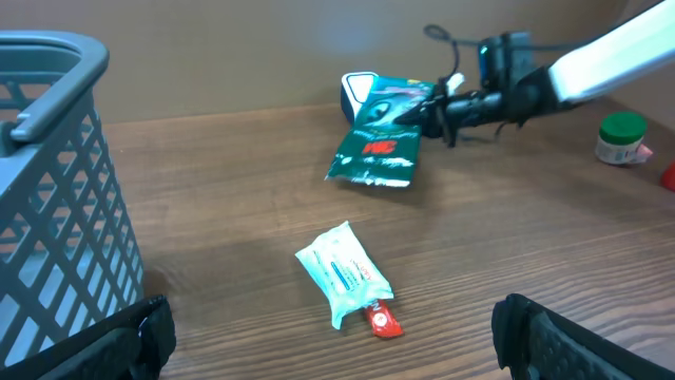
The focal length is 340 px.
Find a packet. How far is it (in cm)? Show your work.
Pixel: (348, 278)
Endpoints: (320, 287), (368, 259)
Size in pixels = sqrt((368 - 320)**2 + (287 - 259)**2) = 56 px
True size ~ 6.7 cm
Distance = focal length * true size / size in pixels = 340 * 6.7 / 56 = 40.7 cm
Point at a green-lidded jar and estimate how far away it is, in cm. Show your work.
Pixel: (624, 125)
Endpoints: (613, 163), (628, 112)
Size in pixels = sqrt((628 - 613)**2 + (163 - 112)**2) = 53 px
True size ~ 10.6 cm
Distance = focal length * true size / size in pixels = 340 * 10.6 / 53 = 68.0 cm
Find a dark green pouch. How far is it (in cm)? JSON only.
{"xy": [375, 156], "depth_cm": 56.2}
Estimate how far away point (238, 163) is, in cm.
61.7
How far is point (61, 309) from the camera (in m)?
0.219
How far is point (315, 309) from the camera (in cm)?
40.8
